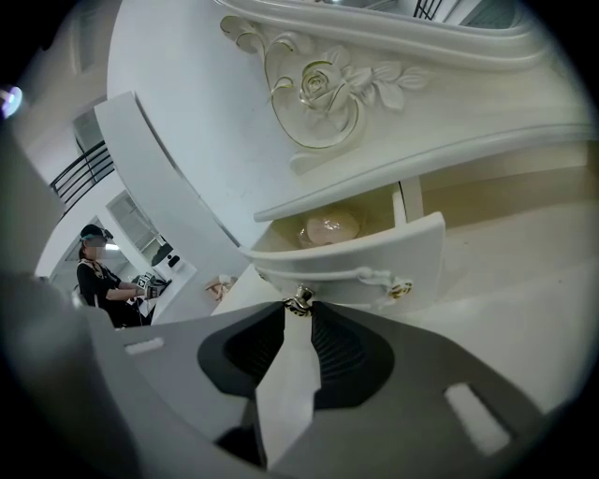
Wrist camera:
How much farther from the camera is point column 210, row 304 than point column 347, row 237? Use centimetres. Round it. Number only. 49
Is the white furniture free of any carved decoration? No.
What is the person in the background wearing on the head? A dark cap.
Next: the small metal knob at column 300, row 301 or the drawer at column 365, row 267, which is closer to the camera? drawer
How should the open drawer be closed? Push its front gently and evenly until it is shut, making sure that nothing is caught in the gap.
